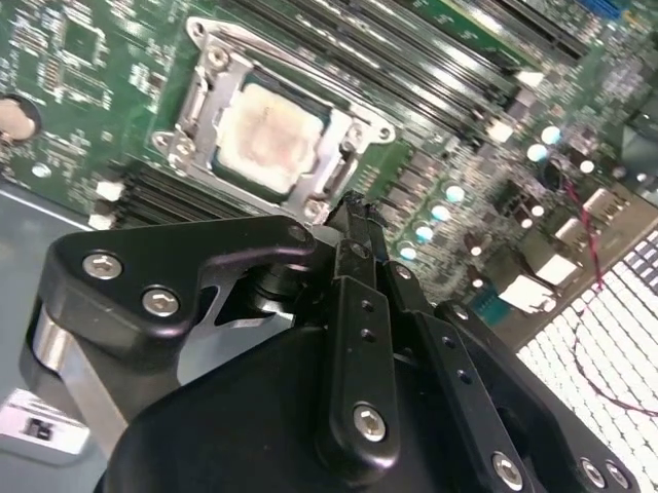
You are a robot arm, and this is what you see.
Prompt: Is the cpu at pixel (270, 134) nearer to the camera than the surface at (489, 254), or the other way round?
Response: The cpu at pixel (270, 134), I think.

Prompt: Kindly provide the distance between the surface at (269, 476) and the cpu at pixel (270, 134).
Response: 0.158 metres or so.

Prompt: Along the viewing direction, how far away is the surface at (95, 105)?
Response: Depth: 0.193 metres.

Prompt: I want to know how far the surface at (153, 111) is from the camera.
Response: Around 0.193 metres.

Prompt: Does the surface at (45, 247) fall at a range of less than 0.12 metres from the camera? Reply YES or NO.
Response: NO

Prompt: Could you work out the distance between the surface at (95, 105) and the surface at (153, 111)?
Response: It comes to 0.028 metres.

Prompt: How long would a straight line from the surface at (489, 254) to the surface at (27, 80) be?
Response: 0.248 metres

